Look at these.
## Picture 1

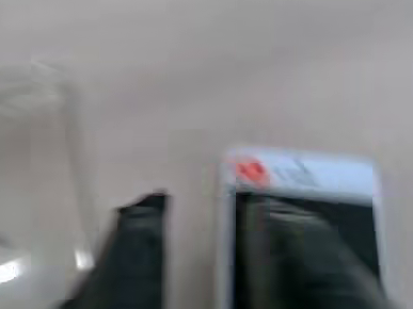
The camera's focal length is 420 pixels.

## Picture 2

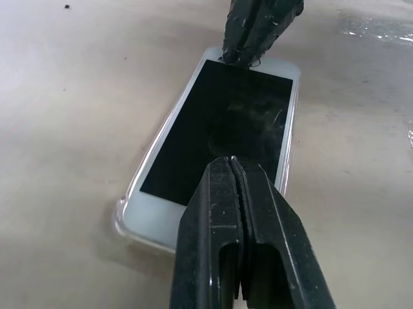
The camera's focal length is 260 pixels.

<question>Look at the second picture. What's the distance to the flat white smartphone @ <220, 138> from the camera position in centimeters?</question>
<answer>11.9 cm</answer>
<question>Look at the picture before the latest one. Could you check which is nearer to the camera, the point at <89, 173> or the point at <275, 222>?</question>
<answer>the point at <275, 222></answer>
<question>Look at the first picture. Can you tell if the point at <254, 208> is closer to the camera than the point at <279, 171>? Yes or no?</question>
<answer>yes</answer>
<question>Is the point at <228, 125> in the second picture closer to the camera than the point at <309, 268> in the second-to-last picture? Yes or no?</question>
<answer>no</answer>
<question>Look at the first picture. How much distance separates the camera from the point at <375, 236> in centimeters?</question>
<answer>12.3 cm</answer>
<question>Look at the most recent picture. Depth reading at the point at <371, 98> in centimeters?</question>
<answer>14.7 cm</answer>
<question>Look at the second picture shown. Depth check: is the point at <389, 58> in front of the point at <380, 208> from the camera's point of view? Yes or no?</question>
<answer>no</answer>
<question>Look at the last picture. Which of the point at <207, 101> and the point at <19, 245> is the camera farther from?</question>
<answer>the point at <207, 101></answer>
